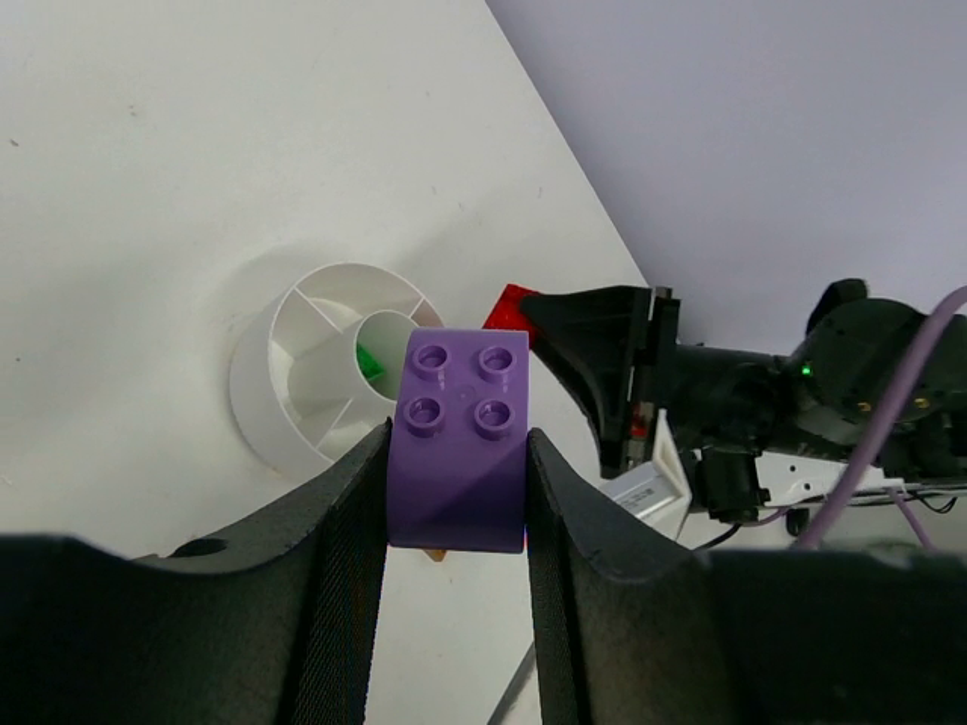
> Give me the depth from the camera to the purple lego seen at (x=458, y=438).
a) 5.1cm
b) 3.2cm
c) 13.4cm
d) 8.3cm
c) 13.4cm
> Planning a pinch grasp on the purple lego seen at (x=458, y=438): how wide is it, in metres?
0.031m
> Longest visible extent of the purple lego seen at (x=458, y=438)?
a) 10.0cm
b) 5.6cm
b) 5.6cm
